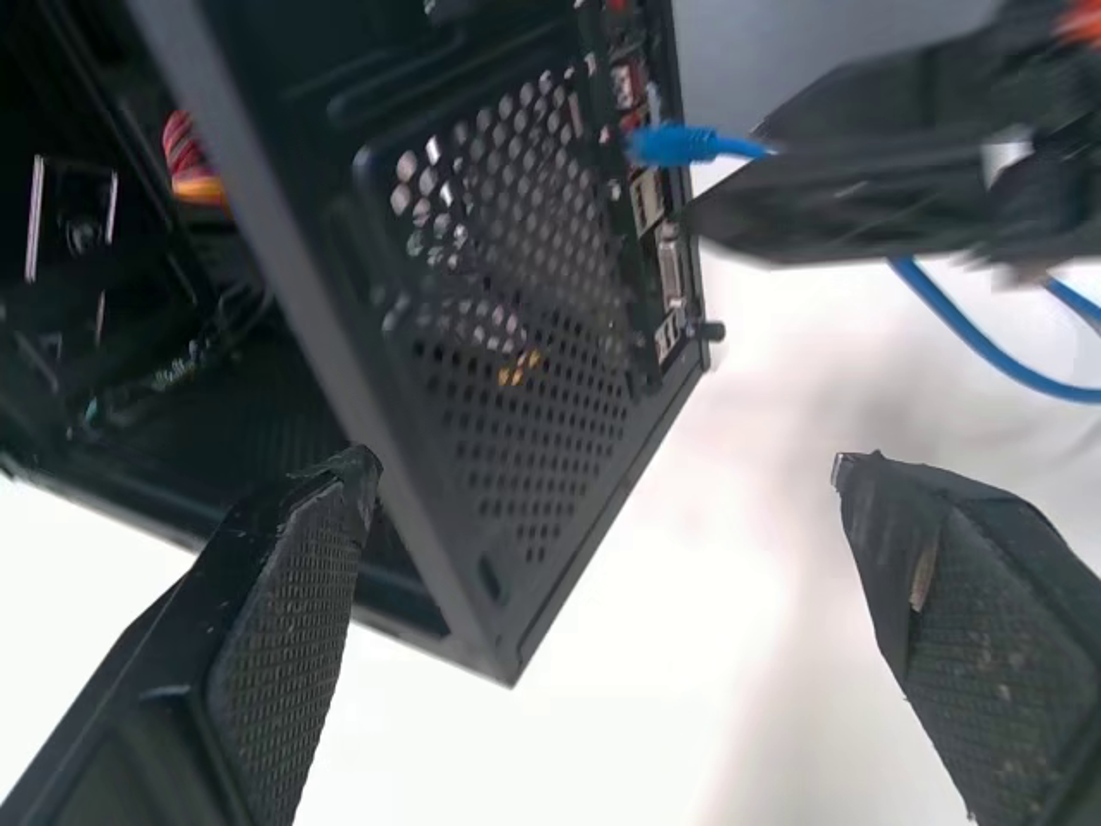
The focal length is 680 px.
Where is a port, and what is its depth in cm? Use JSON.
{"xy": [647, 202], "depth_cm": 25.0}
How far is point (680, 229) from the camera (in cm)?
27.2
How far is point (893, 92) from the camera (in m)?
0.154
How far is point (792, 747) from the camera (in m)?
0.181
